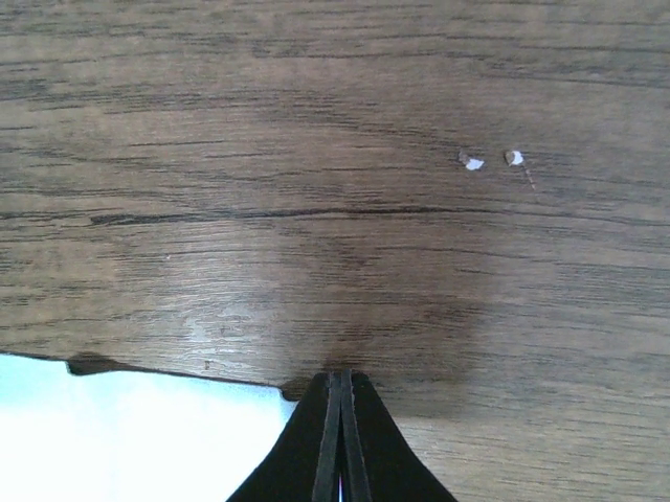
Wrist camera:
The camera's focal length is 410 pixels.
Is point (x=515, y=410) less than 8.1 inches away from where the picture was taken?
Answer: yes
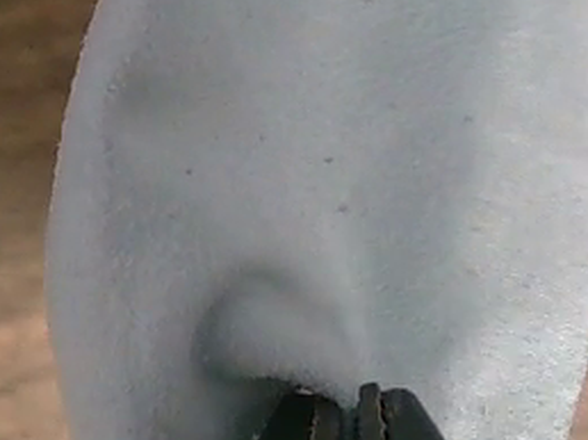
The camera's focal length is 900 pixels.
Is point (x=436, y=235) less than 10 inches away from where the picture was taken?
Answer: yes
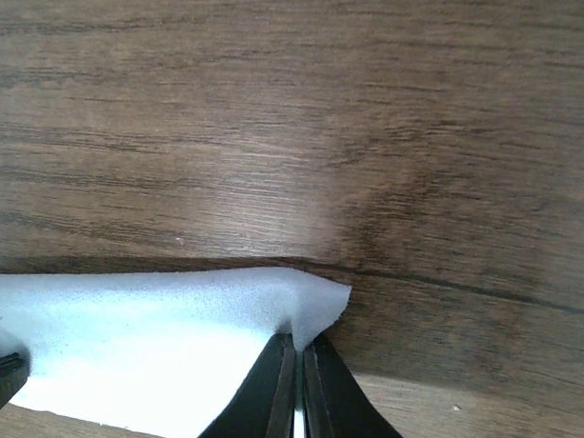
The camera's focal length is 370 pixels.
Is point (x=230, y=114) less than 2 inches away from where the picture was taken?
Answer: no
